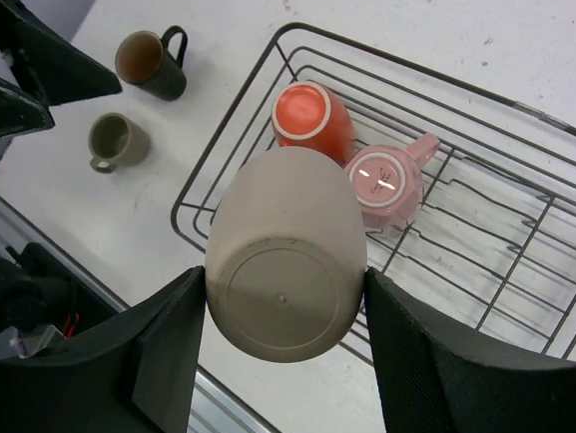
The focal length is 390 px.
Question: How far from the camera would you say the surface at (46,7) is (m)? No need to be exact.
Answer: 0.60

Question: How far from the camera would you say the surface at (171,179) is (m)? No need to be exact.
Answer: 0.54

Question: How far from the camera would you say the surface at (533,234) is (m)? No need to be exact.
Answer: 0.42

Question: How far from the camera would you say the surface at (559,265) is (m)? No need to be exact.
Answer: 0.41

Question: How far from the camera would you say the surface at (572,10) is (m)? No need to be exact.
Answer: 0.44

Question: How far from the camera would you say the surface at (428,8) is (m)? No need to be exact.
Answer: 0.48

